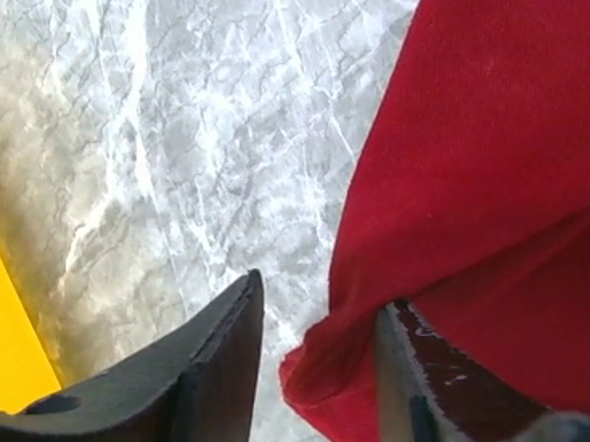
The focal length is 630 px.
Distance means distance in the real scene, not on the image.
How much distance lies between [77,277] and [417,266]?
0.154 metres

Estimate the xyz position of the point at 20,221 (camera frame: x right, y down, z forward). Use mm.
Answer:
(-112, 0, 265)

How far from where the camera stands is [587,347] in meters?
0.151

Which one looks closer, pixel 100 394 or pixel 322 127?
pixel 100 394

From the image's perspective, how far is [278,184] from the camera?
20.1 centimetres

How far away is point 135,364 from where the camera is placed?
9.4cm

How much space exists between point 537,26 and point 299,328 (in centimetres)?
11.7

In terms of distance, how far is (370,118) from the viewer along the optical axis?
0.183 meters

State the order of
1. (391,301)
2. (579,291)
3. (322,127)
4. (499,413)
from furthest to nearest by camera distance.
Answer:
1. (322,127)
2. (579,291)
3. (391,301)
4. (499,413)

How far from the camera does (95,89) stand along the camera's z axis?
0.768 ft

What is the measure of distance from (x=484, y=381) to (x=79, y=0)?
0.206 metres

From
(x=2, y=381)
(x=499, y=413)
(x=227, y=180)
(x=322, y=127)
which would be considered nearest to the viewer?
(x=499, y=413)

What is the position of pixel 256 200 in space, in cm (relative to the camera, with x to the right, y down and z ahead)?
(-1.2, -0.7, 20.7)

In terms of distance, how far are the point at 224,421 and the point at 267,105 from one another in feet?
0.385

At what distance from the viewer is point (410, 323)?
112mm

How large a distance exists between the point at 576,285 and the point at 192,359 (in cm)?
10.1

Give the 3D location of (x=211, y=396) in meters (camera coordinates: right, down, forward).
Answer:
(-0.012, 0.026, 0.094)

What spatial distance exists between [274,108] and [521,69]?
8.3 centimetres

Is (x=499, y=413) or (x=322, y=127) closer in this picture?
(x=499, y=413)

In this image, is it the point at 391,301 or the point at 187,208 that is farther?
the point at 187,208

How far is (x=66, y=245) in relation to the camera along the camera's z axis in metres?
0.253

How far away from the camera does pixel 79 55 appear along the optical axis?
0.773 ft

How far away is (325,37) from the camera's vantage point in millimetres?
186
